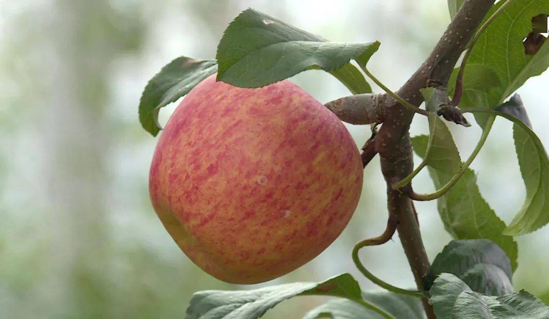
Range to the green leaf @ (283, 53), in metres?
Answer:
0.296 metres.
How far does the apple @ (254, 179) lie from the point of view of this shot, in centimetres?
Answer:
32.0 centimetres.
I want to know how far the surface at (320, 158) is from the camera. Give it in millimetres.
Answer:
328 millimetres.
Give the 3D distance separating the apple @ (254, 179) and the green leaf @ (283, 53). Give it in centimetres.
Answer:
5.0 centimetres.
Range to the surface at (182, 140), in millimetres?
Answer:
339 millimetres.
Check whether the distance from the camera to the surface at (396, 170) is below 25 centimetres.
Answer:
No.
